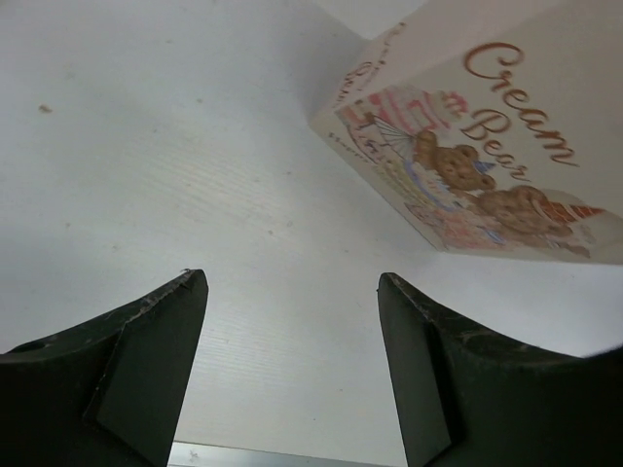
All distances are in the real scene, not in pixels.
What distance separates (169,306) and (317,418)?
0.31m

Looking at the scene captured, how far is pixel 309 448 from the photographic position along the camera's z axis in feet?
1.21

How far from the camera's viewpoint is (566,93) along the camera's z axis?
0.18m

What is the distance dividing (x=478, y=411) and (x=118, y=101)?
29.9 centimetres

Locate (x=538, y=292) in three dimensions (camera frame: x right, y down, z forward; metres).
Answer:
(0.321, 0.076, 0.518)

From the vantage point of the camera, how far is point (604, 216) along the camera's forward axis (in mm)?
227

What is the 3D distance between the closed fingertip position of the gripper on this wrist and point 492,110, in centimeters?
15.6

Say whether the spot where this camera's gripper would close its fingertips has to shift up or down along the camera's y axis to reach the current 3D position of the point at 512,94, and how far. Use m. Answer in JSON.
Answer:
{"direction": "up", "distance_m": 0.091}

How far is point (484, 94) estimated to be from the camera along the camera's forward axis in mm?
209

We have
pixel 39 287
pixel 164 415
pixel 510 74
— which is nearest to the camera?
pixel 164 415

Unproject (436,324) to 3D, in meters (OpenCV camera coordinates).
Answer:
(0.032, 0.021, 0.091)

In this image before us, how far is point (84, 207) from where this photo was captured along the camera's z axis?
0.27 m

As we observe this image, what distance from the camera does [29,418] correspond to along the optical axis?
0.06m

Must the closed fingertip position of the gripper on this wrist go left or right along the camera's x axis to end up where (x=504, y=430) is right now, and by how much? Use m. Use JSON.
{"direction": "right", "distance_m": 0.037}

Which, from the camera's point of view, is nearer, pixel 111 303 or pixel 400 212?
pixel 111 303

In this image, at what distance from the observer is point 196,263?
30.9 cm

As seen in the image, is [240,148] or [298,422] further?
[298,422]

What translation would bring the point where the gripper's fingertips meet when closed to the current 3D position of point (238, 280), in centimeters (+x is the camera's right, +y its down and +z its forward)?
(-5.1, 2.0, 17.6)

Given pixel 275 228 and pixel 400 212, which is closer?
pixel 275 228

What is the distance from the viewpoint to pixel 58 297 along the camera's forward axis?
268mm

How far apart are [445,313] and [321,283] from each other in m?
0.27

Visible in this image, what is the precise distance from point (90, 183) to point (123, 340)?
0.749 ft

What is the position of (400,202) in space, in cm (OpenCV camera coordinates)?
(9.6, -3.4, 37.9)

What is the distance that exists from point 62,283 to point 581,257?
36.6 cm

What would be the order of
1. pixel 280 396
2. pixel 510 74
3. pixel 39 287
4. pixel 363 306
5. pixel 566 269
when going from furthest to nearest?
pixel 566 269
pixel 363 306
pixel 280 396
pixel 39 287
pixel 510 74

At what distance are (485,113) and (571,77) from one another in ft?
0.16

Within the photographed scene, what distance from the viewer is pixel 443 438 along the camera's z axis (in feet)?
0.26
